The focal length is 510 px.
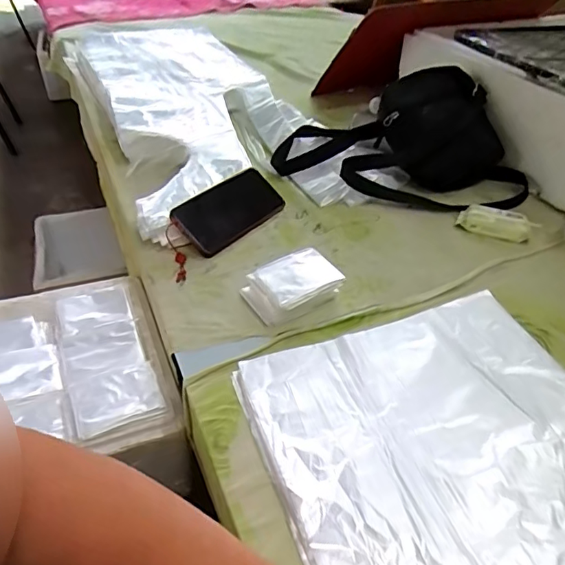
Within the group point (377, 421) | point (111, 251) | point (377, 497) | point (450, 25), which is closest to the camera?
point (377, 497)

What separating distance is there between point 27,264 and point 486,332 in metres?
1.547

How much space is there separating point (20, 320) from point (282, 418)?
1.208ft

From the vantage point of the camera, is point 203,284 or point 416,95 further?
point 416,95

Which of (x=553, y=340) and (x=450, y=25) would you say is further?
(x=450, y=25)

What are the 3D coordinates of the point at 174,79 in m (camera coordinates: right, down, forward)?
(-0.227, -0.425, 1.060)

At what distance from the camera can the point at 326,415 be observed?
0.461 m

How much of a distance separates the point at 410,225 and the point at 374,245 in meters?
0.077

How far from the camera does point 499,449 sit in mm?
433

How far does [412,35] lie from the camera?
918mm

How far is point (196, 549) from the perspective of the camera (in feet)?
0.933

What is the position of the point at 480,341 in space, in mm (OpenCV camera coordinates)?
(206, 62, 527)

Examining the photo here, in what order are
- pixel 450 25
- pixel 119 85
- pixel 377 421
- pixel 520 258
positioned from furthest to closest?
pixel 119 85
pixel 450 25
pixel 520 258
pixel 377 421

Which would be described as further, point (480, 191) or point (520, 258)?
point (480, 191)

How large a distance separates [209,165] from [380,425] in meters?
0.459

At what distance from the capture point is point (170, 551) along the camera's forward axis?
27.9 cm

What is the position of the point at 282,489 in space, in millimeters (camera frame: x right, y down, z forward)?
(0, 166, 408)

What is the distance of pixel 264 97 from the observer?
3.195 feet

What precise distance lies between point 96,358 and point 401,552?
14.68 inches

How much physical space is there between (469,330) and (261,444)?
0.253m

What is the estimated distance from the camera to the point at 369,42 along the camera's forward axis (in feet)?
3.019

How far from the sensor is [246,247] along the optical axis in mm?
670

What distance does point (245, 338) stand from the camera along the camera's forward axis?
537 millimetres
